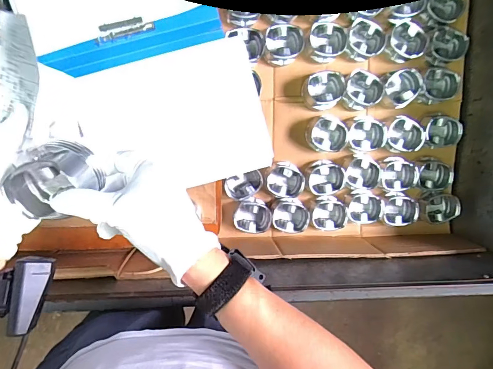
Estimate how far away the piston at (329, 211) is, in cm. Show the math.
Opposite edges: (310, 215), (347, 215)
True span ≈ 7.7 cm
Span in pixels = 347 - 310 = 37 px
Focal length ≈ 350 px
Distance = focal length × true span / span in pixels = 350 × 7.7 / 37 = 72.8 cm
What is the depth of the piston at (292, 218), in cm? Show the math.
Opposite edges: (271, 216), (309, 216)
True span ≈ 8.0 cm
Span in pixels = 309 - 271 = 38 px
Distance = focal length × true span / span in pixels = 350 × 8.0 / 38 = 73.7 cm
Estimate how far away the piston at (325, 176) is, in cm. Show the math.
Opposite edges: (306, 179), (344, 179)
True span ≈ 7.8 cm
Span in pixels = 344 - 306 = 38 px
Distance = focal length × true span / span in pixels = 350 × 7.8 / 38 = 71.8 cm
